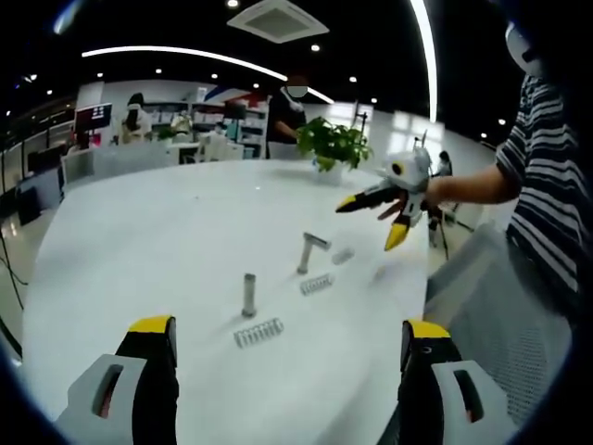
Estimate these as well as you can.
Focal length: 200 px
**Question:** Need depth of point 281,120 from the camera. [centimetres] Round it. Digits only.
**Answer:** 136

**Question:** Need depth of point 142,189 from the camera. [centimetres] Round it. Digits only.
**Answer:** 52

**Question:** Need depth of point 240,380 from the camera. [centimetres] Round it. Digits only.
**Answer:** 13

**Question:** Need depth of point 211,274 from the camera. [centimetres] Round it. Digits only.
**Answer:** 25

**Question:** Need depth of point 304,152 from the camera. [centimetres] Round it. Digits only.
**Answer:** 94

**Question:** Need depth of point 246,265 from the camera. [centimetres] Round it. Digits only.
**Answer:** 29

